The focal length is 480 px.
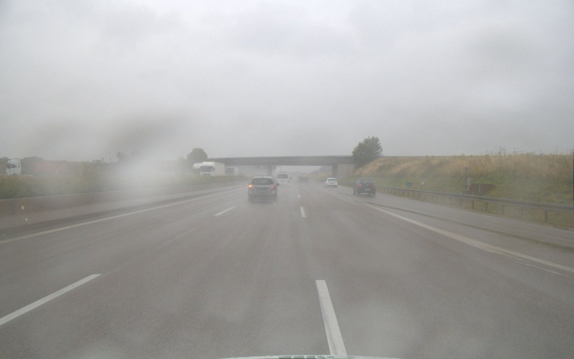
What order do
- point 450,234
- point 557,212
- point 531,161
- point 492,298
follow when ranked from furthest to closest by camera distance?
point 531,161, point 557,212, point 450,234, point 492,298

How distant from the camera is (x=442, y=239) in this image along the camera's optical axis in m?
12.1

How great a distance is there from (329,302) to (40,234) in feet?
32.4

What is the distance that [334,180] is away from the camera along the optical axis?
7358 cm

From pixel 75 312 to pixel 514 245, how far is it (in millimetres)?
9721

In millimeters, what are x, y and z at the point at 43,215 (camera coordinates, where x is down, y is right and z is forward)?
(1167, -7775, 15137)

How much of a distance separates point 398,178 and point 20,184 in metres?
56.5

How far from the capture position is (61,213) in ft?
53.5

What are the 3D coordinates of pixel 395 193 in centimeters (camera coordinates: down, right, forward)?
(166, 1106, 5121)

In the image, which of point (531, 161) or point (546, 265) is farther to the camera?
point (531, 161)

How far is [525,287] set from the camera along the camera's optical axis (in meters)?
6.82

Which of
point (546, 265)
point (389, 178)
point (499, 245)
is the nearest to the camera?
point (546, 265)

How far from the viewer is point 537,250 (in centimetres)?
1071

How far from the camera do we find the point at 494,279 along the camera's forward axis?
731 cm

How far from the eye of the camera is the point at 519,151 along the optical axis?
42853 millimetres

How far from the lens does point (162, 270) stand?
7.65m

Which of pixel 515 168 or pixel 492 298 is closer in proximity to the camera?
pixel 492 298

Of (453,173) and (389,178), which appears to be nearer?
(453,173)

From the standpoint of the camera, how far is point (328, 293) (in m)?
6.42

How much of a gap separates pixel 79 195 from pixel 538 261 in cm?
1549

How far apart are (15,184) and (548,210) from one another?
24.0m

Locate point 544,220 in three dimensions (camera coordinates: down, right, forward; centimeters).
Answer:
(174, 1053, 2011)

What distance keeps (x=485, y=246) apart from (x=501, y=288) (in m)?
4.58
